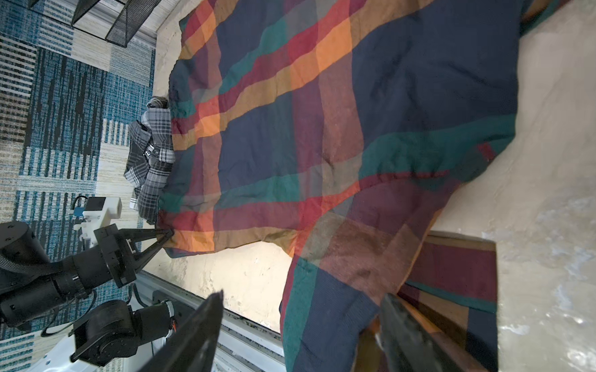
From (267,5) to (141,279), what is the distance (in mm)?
705

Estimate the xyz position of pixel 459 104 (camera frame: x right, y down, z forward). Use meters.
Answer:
(0.134, -0.064, 0.185)

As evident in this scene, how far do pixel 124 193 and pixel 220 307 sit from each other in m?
0.807

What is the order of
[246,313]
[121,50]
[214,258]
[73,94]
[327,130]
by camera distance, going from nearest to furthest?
[327,130]
[246,313]
[214,258]
[73,94]
[121,50]

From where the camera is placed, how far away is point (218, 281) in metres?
0.408

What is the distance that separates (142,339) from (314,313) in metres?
0.426

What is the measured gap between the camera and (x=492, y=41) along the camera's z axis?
167 millimetres

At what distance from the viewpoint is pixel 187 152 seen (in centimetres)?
48.4

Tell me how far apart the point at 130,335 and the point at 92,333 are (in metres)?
0.055

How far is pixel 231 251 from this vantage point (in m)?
0.390

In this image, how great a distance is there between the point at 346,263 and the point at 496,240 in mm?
118

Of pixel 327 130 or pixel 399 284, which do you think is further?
pixel 327 130

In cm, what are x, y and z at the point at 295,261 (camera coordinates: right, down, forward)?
(-0.2, 7.2, 23.2)

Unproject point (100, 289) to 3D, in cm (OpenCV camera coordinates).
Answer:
(-56.9, 27.8, 66.5)

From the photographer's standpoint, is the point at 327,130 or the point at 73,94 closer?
the point at 327,130

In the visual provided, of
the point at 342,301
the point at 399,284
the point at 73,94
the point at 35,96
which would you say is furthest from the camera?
the point at 73,94

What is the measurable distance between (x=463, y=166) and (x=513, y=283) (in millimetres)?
88

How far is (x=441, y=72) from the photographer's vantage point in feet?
0.628

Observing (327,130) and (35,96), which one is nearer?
(327,130)

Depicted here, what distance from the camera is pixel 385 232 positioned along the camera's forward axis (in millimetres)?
178

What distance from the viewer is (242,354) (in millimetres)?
356

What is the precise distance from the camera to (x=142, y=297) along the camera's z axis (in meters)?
0.623

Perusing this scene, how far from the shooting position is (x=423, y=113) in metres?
0.199
